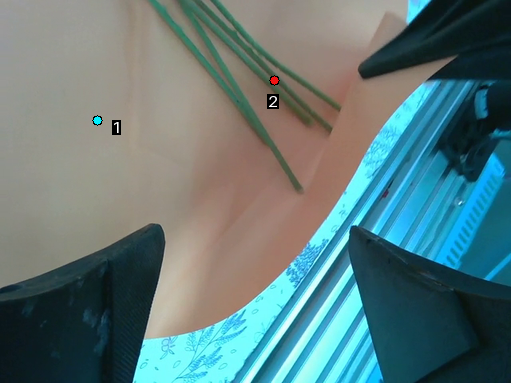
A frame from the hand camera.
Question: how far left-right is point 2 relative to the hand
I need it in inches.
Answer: 0.6 inches right

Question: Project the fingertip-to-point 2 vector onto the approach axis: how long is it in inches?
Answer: Approx. 6.8 inches

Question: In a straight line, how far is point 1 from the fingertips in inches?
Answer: Approx. 5.8 inches

